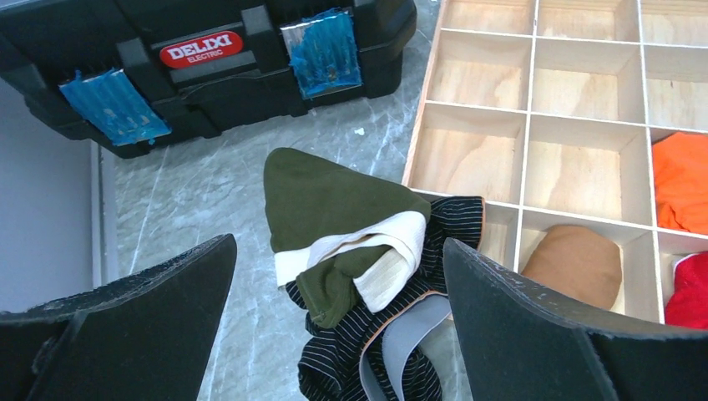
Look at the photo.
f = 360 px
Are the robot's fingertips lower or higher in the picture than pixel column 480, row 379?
In the picture, the robot's fingertips appear higher than pixel column 480, row 379.
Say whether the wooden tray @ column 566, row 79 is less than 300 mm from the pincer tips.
No
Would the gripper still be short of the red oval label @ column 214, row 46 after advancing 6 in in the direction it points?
Yes
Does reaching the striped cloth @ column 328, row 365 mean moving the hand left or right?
Confirmed: left.
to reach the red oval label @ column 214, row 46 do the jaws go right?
No
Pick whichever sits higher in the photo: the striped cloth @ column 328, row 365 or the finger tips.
The finger tips are higher in the photo.
